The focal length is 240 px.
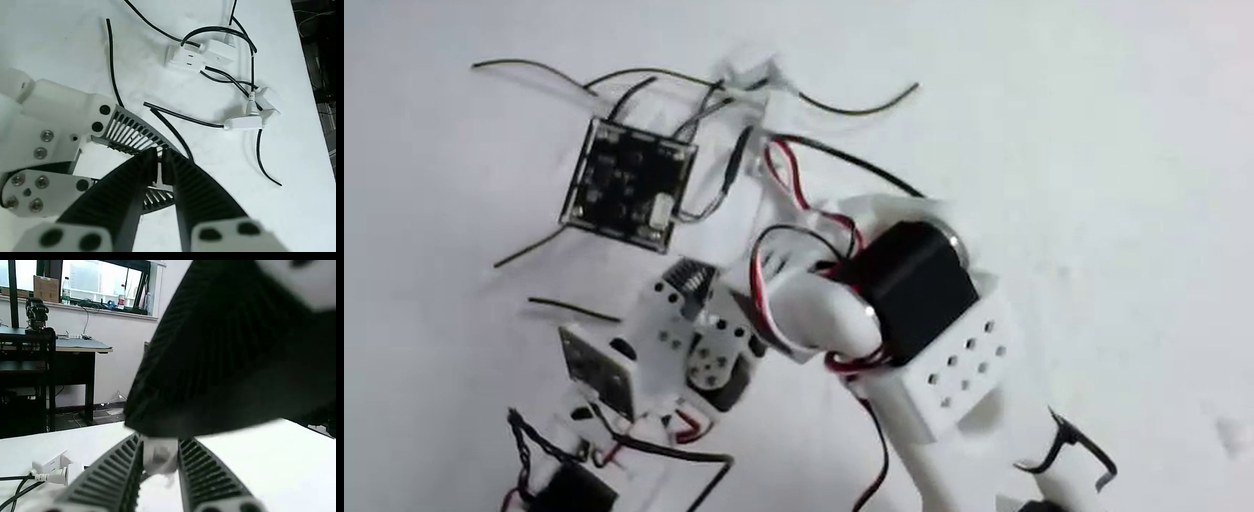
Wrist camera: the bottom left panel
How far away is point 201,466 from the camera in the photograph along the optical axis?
9.8 cm

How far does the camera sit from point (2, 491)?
296 mm

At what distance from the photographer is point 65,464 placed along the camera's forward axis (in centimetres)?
34.5

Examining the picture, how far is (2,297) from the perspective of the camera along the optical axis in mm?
1636

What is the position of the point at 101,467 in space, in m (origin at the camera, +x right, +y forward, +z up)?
(-0.026, 0.093, -0.031)

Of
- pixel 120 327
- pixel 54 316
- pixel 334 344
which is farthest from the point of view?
pixel 120 327

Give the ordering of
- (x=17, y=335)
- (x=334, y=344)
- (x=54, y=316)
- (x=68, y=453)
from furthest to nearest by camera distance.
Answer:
(x=54, y=316) > (x=17, y=335) > (x=68, y=453) > (x=334, y=344)

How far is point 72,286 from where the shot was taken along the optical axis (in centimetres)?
206.7

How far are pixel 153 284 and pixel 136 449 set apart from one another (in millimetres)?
2508

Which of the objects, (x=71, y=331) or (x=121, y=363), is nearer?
(x=71, y=331)

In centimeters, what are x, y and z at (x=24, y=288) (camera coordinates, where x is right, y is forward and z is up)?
(-114.0, 187.3, 77.3)

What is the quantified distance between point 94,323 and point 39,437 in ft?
6.027

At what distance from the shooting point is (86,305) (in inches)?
82.86

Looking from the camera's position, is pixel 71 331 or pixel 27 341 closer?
pixel 27 341

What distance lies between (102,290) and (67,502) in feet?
7.905

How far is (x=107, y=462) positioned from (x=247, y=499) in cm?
5.4

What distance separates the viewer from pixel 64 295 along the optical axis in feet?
6.698

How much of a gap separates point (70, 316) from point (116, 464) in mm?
2133

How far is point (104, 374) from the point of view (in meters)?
2.262

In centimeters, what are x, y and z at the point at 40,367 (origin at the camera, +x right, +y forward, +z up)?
(-64.4, 119.2, 9.3)

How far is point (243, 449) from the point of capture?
0.481 meters

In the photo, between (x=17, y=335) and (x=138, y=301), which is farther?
(x=138, y=301)

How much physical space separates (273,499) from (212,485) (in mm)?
317
